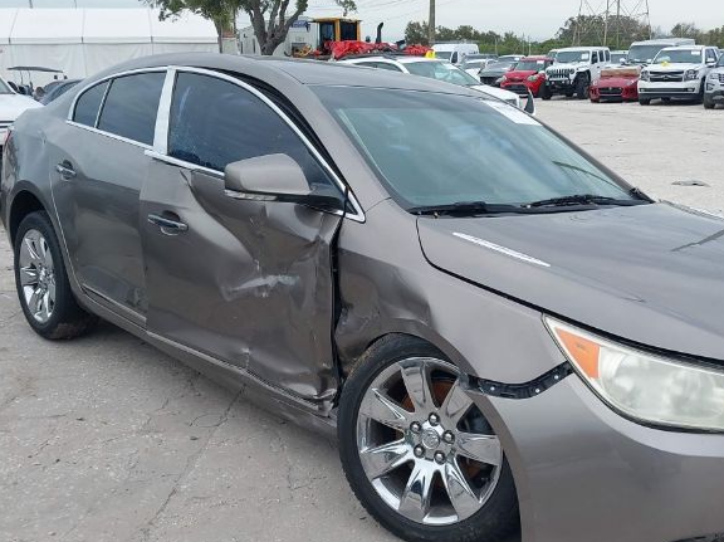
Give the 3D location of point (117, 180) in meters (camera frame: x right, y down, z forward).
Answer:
(-1.14, -0.42, 4.32)

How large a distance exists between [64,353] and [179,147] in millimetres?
1671

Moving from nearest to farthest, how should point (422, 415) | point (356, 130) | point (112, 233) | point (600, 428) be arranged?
point (600, 428) → point (422, 415) → point (356, 130) → point (112, 233)

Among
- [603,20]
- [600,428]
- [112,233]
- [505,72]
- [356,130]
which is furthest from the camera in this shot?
[603,20]

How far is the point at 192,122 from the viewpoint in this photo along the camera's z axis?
13.3 feet

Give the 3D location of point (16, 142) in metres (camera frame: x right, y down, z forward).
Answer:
(-2.04, -0.76, 5.52)

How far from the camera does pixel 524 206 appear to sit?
338 centimetres

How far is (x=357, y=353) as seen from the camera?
10.3 ft

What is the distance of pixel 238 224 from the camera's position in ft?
11.7

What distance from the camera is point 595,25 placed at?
63.0 metres

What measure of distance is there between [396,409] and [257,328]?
2.69 feet

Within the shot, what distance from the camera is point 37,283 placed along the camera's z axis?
5352mm

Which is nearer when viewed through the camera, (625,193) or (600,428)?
(600,428)

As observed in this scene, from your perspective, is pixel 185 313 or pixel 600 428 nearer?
pixel 600 428

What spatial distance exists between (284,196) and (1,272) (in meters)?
4.63

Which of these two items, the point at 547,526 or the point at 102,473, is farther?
the point at 102,473

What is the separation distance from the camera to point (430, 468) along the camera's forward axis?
2887 millimetres

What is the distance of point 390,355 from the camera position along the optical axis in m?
2.91

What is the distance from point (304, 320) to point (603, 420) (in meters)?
1.29

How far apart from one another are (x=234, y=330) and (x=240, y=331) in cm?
4

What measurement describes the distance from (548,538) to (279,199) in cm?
154

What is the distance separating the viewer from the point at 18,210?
543 centimetres

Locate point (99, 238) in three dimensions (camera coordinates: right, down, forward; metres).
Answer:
(-1.27, -0.16, 4.47)
